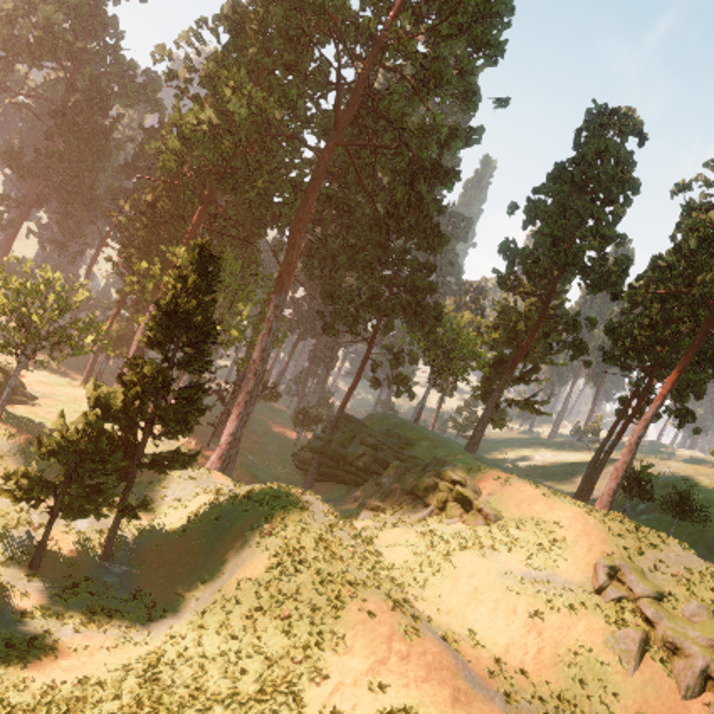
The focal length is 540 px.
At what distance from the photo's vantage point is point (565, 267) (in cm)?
4257

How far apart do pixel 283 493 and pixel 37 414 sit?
22.6m

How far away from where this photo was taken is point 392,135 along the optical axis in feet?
136

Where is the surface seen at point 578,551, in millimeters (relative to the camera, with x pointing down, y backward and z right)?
(10298, -27078, 11653)

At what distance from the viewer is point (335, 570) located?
22.1 metres

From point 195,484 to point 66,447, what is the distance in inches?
502

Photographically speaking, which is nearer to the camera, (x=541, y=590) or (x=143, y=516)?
(x=541, y=590)

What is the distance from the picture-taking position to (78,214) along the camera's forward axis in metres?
69.4

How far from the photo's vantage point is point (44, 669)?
18436mm

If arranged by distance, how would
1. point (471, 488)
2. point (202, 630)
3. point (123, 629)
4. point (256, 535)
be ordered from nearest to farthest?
point (202, 630), point (123, 629), point (256, 535), point (471, 488)

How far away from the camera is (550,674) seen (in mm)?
21690

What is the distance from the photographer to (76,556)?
25978mm

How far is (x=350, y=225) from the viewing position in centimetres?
5220

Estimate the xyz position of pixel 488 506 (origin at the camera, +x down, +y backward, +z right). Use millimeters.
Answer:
(8940, -30916, 7779)

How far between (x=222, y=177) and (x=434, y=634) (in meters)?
34.0

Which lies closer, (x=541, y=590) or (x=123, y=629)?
(x=123, y=629)

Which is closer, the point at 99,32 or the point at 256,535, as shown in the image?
the point at 256,535

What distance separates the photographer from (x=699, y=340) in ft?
106

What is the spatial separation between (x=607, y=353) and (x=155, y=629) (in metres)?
34.1

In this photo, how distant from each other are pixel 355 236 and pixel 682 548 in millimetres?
32350

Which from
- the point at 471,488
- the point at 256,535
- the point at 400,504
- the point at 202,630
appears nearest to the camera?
the point at 202,630

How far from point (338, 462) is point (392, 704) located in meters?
28.7

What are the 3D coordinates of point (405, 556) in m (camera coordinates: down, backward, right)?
(10.76, -27.88, 2.63)
